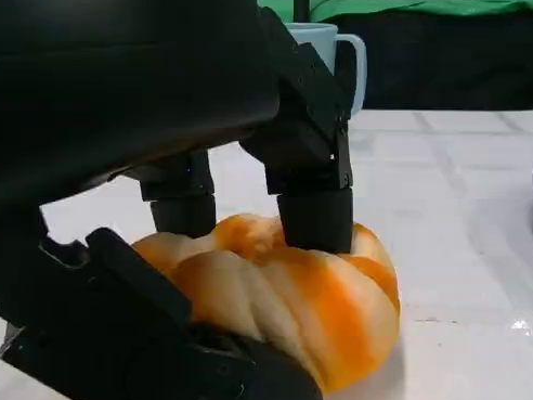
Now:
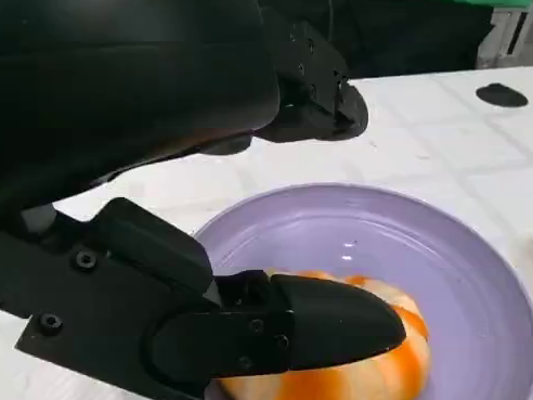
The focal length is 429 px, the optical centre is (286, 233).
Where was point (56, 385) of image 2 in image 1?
[420, 254]
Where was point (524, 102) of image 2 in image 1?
out of view
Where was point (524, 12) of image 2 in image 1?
out of view
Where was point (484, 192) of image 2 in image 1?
out of view
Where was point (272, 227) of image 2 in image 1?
out of view
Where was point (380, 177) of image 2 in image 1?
out of view
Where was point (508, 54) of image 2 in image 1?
out of view
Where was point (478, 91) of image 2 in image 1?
out of view
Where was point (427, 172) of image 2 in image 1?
out of view
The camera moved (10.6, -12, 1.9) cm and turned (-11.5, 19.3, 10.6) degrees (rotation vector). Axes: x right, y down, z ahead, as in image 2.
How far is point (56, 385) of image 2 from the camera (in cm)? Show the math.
Same point in image 1: (420, 254)
Lens distortion: small
With the camera's turn undone = (420, 254) rotated by (11.5, -19.3, -10.6) degrees = (266, 157)
Disparity in y = 157 - 385 = -228 px
Pixels from centre = 157 - 233 = -76 px
Depth = (focal length · move down - pixels from centre · move ahead) / disparity = (429 · (-12) - (-76) · 1.9) / (-228) = (-5148 - (-144.4)) / (-228) = -5003.6 / (-228) = 21.9 cm
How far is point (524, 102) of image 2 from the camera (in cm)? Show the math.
Same point in image 1: out of view, so can't triangulate
Estimated depth ≈ 48.3 cm
